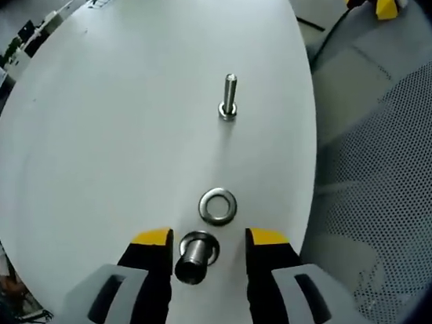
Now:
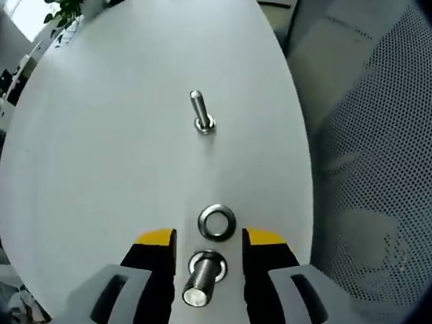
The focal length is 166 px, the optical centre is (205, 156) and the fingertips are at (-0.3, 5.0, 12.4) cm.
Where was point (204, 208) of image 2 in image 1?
[208, 189]
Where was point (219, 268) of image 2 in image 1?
[211, 251]
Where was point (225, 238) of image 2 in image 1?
[223, 223]
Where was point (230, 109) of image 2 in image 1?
[251, 105]
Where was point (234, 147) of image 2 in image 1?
[249, 140]
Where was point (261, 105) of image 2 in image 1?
[281, 108]
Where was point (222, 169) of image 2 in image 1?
[234, 157]
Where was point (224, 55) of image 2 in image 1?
[256, 55]
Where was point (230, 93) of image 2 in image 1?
[254, 90]
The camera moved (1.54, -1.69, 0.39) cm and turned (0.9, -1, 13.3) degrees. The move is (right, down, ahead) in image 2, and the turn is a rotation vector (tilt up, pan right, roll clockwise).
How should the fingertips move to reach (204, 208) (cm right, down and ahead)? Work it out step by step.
Same point in image 1: (208, 189)
Lens distortion: too large to triangulate
Depth by eye ~ 15.9 cm
Right of the camera ~ -0.1 cm
Down from the camera ~ 5.2 cm
From the fingertips = (right, down, depth) - fingertips = (-0.1, 5.2, 15.9) - (-0.3, 5.0, 12.4) = (0.2, 0.2, 3.5) cm
Is that point where the fingertips would close? no
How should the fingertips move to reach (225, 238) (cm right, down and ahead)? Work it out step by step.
Same point in image 1: (223, 223)
Lens distortion: too large to triangulate
Depth by eye ~ 14.6 cm
Right of the camera ~ 1.9 cm
Down from the camera ~ 8.0 cm
From the fingertips = (right, down, depth) - fingertips = (1.9, 8.0, 14.6) - (-0.3, 5.0, 12.4) = (2.2, 3.0, 2.2) cm
Is that point where the fingertips would close? no
